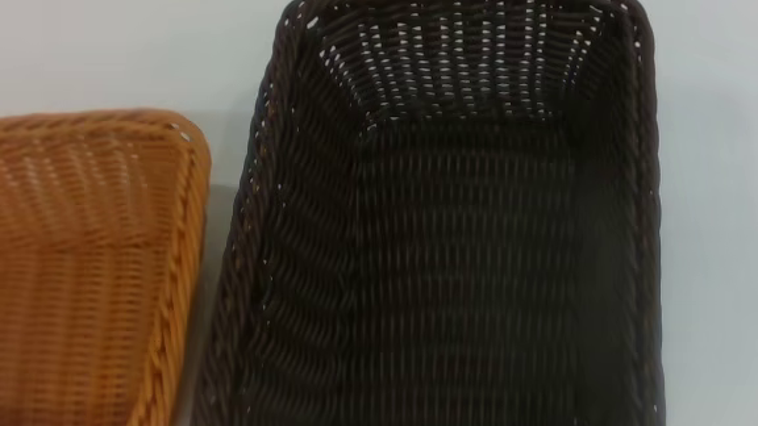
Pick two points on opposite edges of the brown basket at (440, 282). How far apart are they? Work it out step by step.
Actual size ≈ 19.9 cm
Edge pixels: (225, 252), (658, 280)
Apparent size = √((658 − 225)² + (280 − 252)²) = 434 px
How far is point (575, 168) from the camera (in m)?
0.478
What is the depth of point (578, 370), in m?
0.419
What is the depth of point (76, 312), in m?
0.482
